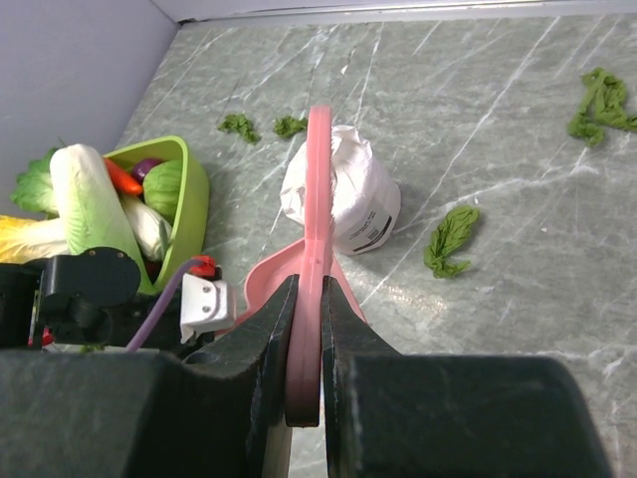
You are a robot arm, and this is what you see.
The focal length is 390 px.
- When you look at this picture and think about how far things are from the camera, which would you say is nearer, the surface at (413, 263) or the surface at (581, 327)?
= surface at (581, 327)
- When you look at this picture and think about how far things are from the camera, which would you say is nearer, the surface at (617, 187) or the surface at (281, 116)?
= surface at (617, 187)
- When you look at this picture and think about how far things are from the camera, which would you say is nearer, the surface at (398, 238) or the surface at (253, 245)?
= surface at (398, 238)
- does the surface at (305, 101) sit further than 40 cm away from the lens
= yes
- Not the pixel distance, the real one: how far is the surface at (581, 327) from the surface at (413, 263), in centimetres? Leave out the unit.
= 17.3
